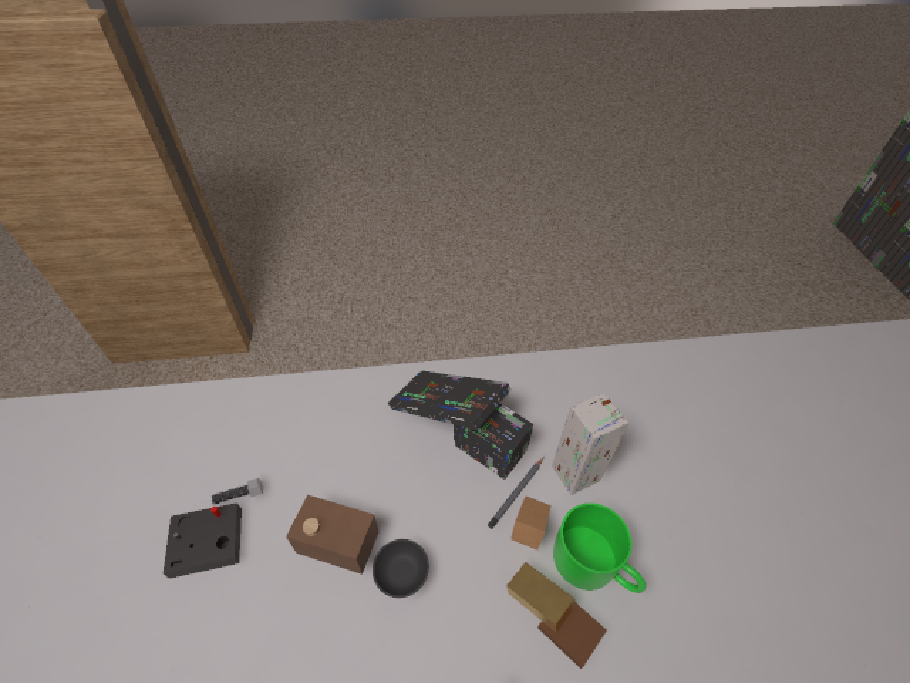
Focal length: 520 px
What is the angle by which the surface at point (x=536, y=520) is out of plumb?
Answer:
47°
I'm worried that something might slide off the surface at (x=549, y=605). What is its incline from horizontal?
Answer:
15°
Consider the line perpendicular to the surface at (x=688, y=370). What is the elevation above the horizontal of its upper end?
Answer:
90°
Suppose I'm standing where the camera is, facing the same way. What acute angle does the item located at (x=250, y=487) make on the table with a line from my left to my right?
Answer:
19°
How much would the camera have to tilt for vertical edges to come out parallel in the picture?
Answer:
49°
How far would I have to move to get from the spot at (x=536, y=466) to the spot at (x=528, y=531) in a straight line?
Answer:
5 in
